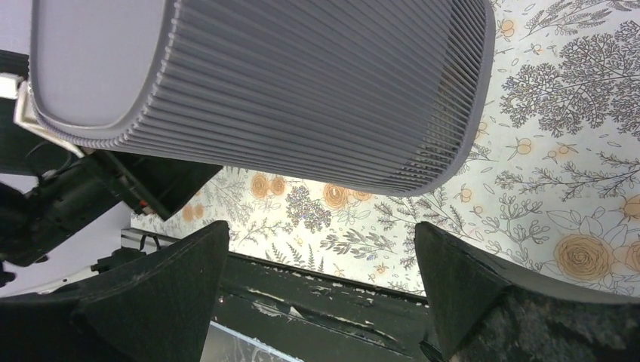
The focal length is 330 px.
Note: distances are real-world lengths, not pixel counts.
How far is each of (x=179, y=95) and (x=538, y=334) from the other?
0.129 m

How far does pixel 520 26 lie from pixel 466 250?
300 millimetres

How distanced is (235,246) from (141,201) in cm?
24.6

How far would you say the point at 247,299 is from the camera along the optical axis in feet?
1.734

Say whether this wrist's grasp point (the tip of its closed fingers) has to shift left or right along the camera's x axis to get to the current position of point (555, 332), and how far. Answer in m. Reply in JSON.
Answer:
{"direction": "right", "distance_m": 0.043}

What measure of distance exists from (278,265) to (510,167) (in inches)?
13.29

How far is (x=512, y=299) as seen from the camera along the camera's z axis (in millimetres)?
71

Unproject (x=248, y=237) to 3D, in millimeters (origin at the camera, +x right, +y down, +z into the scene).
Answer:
(-121, 85, 531)

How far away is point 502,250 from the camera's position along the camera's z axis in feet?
1.023

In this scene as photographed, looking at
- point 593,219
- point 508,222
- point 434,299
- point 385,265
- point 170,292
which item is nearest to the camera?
point 170,292

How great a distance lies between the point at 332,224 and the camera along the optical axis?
433 mm

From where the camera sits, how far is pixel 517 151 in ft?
1.000

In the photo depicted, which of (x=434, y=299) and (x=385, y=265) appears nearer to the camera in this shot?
(x=434, y=299)

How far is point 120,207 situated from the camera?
0.825m

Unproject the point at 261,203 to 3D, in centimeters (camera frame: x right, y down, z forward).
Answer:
(-9.7, 2.9, 51.4)

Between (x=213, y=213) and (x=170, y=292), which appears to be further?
(x=213, y=213)

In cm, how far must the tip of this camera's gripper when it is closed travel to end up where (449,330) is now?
6.7

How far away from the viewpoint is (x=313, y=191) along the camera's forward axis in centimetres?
45.2

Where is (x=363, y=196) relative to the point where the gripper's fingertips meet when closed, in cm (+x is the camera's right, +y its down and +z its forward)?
(5.0, -0.4, 25.4)

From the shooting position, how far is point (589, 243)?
0.892ft

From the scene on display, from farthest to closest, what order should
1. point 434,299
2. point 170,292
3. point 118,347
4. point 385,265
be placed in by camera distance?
1. point 385,265
2. point 434,299
3. point 170,292
4. point 118,347

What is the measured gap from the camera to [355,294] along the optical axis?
408 millimetres

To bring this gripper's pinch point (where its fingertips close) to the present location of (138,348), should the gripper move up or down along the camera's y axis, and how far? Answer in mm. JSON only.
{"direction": "down", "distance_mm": 20}

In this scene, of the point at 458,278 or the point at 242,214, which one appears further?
the point at 242,214

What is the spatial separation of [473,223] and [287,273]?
0.881ft

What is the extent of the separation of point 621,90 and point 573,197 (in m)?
0.093

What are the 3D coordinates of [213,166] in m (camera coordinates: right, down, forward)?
(-0.121, -0.021, 0.361)
